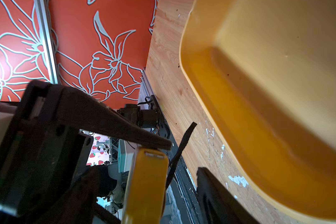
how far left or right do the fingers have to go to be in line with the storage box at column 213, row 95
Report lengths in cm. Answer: right: 9 cm
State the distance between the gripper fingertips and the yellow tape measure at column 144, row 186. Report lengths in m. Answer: 0.01 m
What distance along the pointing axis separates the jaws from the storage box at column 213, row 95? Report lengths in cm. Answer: 12 cm
